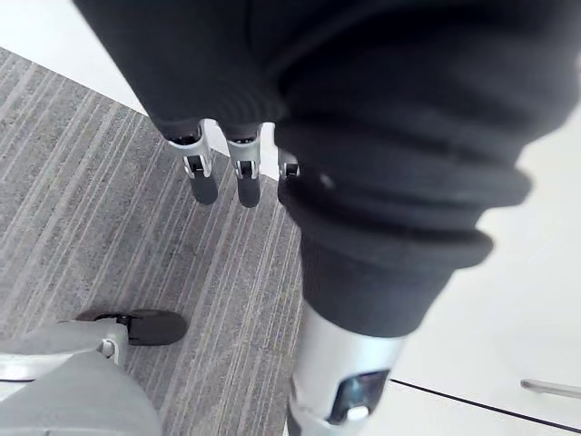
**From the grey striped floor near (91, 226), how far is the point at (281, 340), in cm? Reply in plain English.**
Straight-line distance, the grey striped floor near (91, 226) to the point at (281, 340): 46.0 cm.

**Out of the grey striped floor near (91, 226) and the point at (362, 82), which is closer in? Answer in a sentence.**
Comparing how far the grey striped floor near (91, 226) and the point at (362, 82) are from the camera, the nearer is the point at (362, 82).

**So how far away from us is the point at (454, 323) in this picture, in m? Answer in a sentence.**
Measured from the camera, the point at (454, 323) is 0.341 m away.

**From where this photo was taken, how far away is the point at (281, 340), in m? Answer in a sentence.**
The point at (281, 340) has a depth from the camera of 0.643 m.

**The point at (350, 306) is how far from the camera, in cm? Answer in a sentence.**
The point at (350, 306) appears at a camera distance of 6.5 cm.

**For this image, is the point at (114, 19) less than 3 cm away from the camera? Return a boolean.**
False

